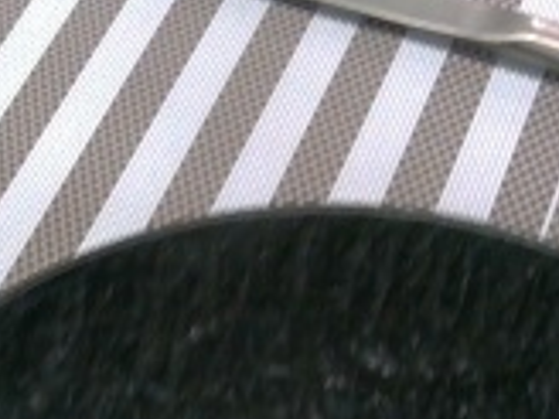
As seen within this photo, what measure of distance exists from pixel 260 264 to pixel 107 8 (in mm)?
90

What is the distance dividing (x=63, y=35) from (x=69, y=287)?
80mm

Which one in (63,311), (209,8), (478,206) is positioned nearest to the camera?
(63,311)

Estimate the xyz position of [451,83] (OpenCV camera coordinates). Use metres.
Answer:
(0.040, -0.029, 0.177)

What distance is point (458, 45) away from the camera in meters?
0.18

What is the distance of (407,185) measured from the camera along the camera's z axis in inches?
6.55

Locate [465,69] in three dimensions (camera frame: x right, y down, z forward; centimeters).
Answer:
(4.4, -3.3, 17.9)

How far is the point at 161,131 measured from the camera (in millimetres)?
174

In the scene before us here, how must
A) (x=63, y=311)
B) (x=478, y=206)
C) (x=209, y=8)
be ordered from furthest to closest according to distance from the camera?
(x=209, y=8) → (x=478, y=206) → (x=63, y=311)

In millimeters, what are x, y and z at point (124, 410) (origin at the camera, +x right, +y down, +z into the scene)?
(-28, 36, 130)

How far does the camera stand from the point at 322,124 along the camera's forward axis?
0.17 metres

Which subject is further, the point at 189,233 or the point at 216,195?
the point at 216,195

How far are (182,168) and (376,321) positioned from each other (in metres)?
0.06

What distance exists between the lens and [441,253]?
0.14m

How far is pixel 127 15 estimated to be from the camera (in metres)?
0.19

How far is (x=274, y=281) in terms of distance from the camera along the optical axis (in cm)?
13.6

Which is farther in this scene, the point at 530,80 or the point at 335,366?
the point at 530,80

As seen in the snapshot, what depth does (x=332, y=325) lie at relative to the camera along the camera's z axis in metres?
0.14

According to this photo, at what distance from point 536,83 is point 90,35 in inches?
4.25

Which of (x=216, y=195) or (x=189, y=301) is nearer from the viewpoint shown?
(x=189, y=301)

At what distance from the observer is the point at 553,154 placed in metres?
0.17

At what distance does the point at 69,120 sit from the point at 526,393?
0.12m
